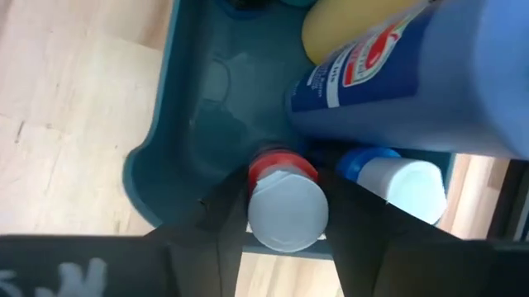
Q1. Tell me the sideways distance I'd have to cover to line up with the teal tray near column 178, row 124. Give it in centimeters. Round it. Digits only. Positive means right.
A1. -6

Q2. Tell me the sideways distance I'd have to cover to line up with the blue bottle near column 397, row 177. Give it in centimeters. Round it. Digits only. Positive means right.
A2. 4

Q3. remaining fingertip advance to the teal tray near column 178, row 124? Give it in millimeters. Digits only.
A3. 61

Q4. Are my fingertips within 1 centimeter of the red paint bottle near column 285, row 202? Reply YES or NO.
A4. NO.

